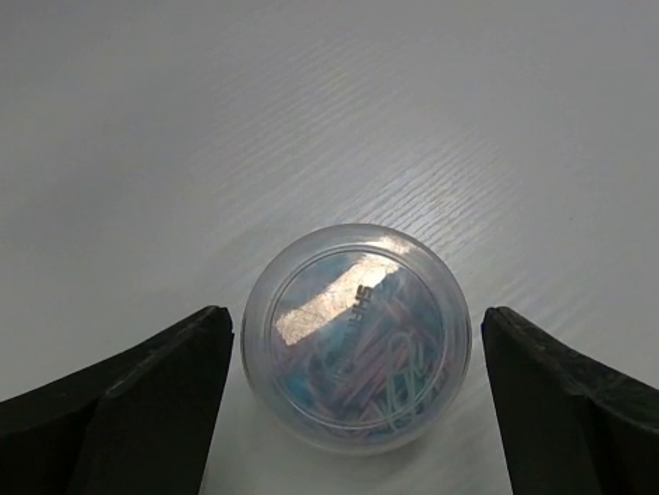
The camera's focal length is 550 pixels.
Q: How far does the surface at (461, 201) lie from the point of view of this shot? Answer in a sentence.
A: In camera coordinates, the surface at (461, 201) has a depth of 0.191 m.
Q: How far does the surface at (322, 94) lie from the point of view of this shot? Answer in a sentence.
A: The camera sees the surface at (322, 94) at a depth of 0.205 m.
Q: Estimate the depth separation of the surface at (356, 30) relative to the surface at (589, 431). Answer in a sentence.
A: The surface at (356, 30) is farther from the camera than the surface at (589, 431) by 0.137 m.
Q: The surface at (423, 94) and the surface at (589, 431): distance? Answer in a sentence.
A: The surface at (423, 94) and the surface at (589, 431) are 0.153 m apart.
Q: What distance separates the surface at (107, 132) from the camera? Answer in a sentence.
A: The distance between the lens and the surface at (107, 132) is 0.209 m.
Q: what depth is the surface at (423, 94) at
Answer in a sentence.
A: The surface at (423, 94) appears at a camera distance of 0.202 m.
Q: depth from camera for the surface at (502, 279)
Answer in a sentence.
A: The z-distance from the camera to the surface at (502, 279) is 0.183 m.
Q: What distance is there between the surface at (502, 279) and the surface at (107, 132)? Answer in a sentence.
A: The segment joining the surface at (502, 279) and the surface at (107, 132) has a length of 0.152 m.
